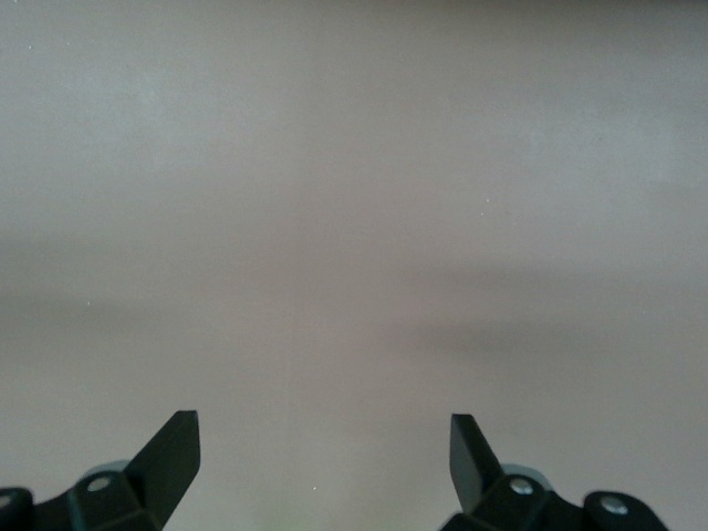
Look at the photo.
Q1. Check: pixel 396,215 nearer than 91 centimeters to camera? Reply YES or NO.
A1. YES

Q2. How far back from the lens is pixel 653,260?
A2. about 58.1 centimeters

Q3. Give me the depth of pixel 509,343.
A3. about 60.1 centimeters

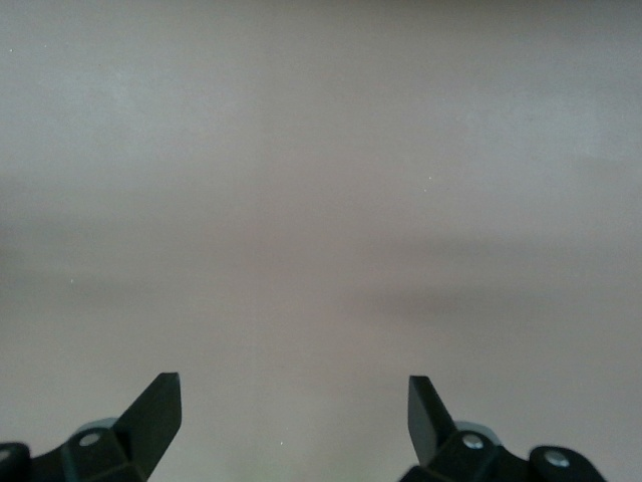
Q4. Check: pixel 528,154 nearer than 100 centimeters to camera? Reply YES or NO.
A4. YES

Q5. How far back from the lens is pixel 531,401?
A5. about 63.6 centimeters

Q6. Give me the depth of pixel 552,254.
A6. about 58.7 centimeters

